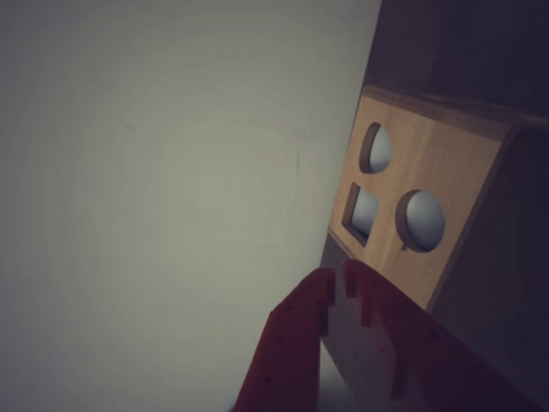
(1) Can you tell me what this picture shows?
Solution: A dim, tilted view shows red gripper fingers near a wooden box with cut-out holes, beside a large plain pale surface.
(2) The wooden box has a moisture content of 12.1% and was sanded in batch 47. What moisture content is listed for the wooden box?
Solution: 12.1%
(3) From the camera's point of view, is the box at pixel 433,155 or the spot at 55,23 farther away? Answer in a sentence.
Solution: Comparing the spot at 55,23 with the box at pixel 433,155, the object at greater depth is the spot at 55,23.
(4) Is the gripper holding onto anything right now?
Solution: No, nothing can be seen between its fingers.
(5) If I'm looking through this camera, how far away is the spot at 156,274? Answer in a sentence.
Solution: In camera coordinates, the spot at 156,274 has a depth of 353 mm.
(6) What would be a good caption for this photo?
Solution: Red gripper fingers near a wooden shape-sorter box in dim light.
(7) How far is the box at pixel 433,155 located from the spot at 55,23? Answer in a sentence.
Solution: The box at pixel 433,155 and the spot at 55,23 are 185 mm apart.
